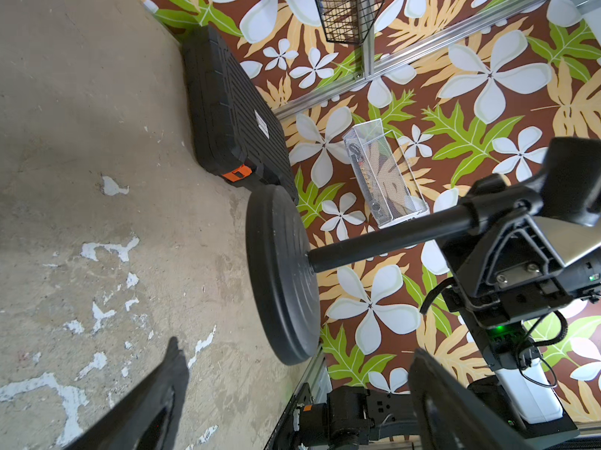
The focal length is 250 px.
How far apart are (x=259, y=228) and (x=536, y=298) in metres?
0.219

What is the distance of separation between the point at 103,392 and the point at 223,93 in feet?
1.376

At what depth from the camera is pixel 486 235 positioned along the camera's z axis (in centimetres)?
17.0

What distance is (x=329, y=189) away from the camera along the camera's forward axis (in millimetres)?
832

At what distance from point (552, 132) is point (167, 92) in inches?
35.97

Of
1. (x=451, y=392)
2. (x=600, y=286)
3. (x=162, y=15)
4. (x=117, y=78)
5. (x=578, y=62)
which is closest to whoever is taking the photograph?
(x=451, y=392)

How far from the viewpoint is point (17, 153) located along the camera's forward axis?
20.7 cm

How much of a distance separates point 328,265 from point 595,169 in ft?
0.547

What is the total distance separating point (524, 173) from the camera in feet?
2.183

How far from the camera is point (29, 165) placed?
8.36 inches

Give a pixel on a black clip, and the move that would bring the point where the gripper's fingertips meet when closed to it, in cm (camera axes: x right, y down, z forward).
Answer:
(576, 175), offset (16.7, -7.7, 5.6)

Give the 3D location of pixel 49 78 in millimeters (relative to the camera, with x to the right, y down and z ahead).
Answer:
(-244, -134, 245)

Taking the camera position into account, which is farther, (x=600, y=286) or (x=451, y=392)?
(x=600, y=286)

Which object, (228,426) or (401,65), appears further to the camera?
(401,65)

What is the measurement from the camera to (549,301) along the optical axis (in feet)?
0.633

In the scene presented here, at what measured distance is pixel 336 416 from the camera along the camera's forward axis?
45.4 cm

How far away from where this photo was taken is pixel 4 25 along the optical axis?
0.221 meters

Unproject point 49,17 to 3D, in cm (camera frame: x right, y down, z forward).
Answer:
(-26.2, -20.3, 26.2)

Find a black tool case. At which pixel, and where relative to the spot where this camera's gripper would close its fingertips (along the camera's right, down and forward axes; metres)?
(233,113), offset (-0.121, -0.237, 0.354)
